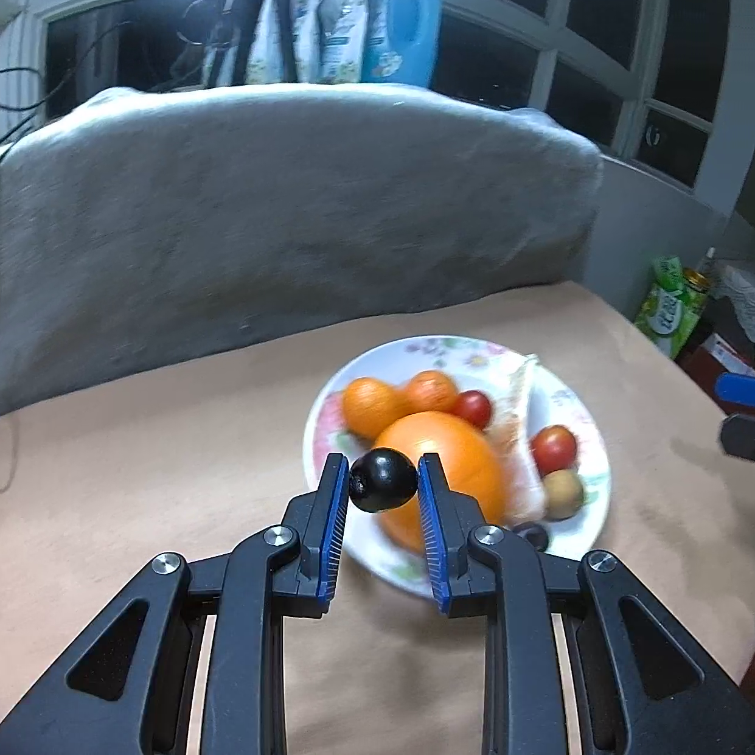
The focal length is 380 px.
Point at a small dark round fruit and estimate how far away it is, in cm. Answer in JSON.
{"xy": [382, 476], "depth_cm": 11.4}
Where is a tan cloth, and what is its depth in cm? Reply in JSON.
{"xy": [182, 459], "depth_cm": 19.8}
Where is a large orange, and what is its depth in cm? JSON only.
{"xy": [473, 470], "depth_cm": 15.2}
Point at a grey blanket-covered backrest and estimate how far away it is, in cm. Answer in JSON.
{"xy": [145, 232], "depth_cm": 18.2}
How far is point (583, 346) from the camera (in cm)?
33.1
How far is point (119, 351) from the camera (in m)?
0.222
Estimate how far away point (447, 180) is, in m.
0.259
